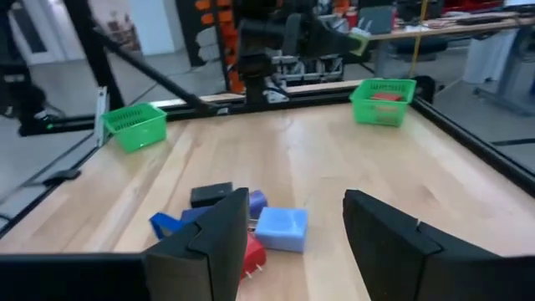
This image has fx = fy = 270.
How should the gripper move sideways to get away from the red block seen at 255,251: to the left or to the right?
right
Is the light-blue block seen at 282,221 located at a straight-line distance of at most 20 inches from the gripper's fingertips?
yep
